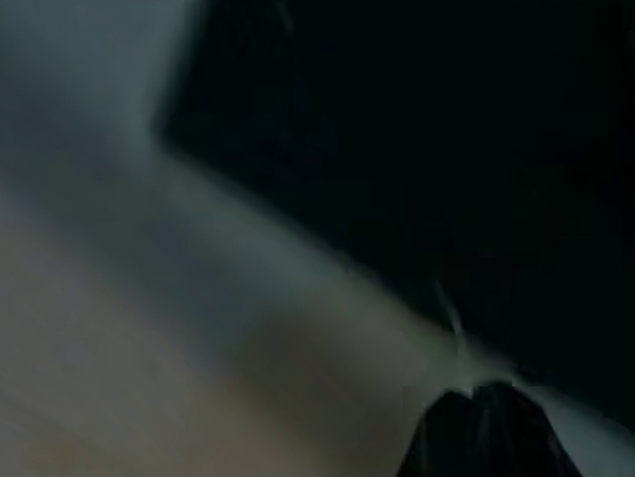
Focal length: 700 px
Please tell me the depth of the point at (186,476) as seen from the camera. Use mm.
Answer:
837 mm
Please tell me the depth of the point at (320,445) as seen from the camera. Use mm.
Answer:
803 mm
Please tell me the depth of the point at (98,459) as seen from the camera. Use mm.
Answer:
847 mm
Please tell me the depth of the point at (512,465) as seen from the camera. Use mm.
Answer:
82 mm
